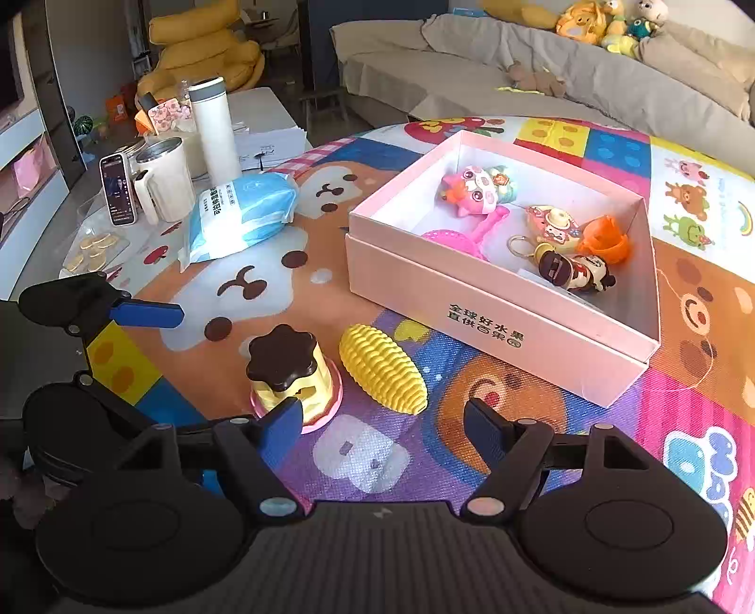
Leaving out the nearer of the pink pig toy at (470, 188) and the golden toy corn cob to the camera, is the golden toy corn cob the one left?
no
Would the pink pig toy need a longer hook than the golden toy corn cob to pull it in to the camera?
yes
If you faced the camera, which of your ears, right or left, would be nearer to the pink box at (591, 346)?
left
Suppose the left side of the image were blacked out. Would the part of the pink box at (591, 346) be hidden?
no
